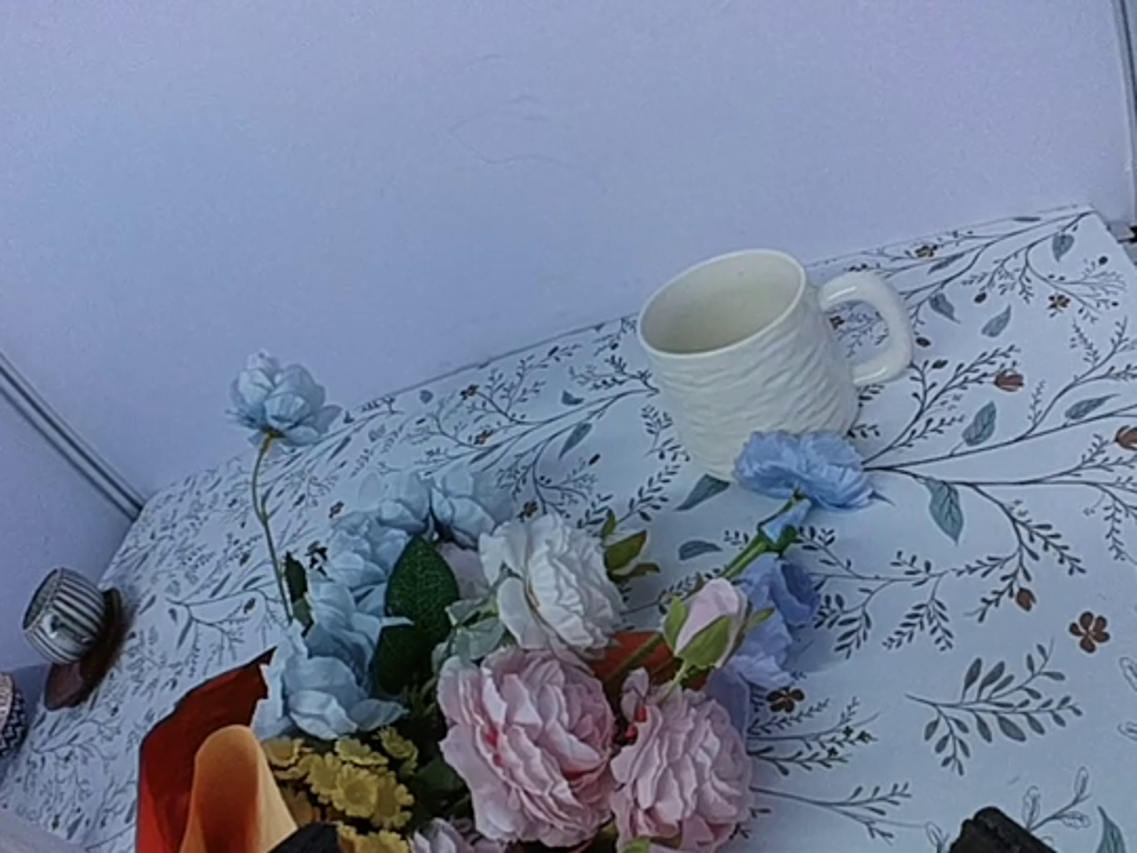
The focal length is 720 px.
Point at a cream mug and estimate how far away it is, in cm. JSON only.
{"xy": [748, 356], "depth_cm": 31.1}
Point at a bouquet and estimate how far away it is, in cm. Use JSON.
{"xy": [523, 761], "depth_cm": 22.5}
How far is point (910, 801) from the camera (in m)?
0.232
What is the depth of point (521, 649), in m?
0.264
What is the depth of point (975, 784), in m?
0.225
